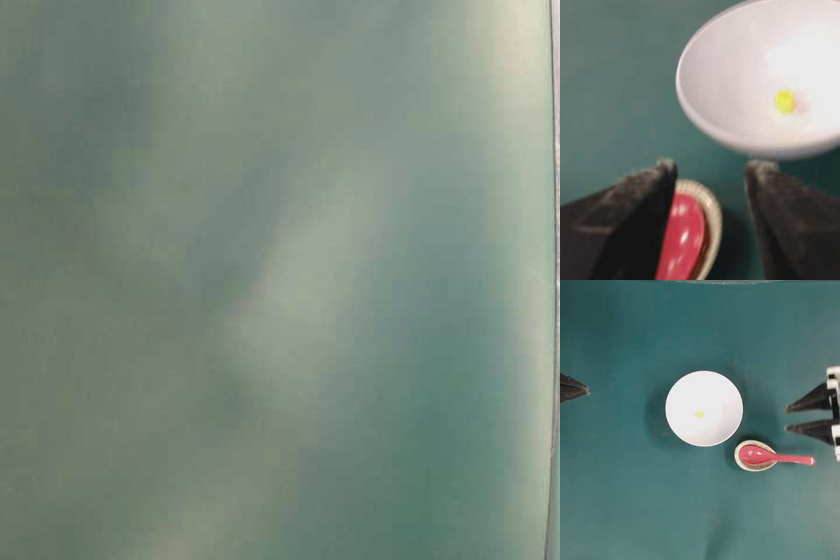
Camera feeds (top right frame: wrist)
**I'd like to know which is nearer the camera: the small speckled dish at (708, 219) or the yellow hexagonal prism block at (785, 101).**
The small speckled dish.

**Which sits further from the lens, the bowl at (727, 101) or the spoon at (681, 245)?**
The bowl.

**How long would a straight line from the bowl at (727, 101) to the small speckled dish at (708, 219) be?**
Roughly 0.103 m.

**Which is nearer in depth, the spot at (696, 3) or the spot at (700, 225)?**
The spot at (700, 225).

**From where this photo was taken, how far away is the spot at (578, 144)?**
Roughly 0.401 m.

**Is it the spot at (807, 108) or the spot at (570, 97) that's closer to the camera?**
The spot at (807, 108).

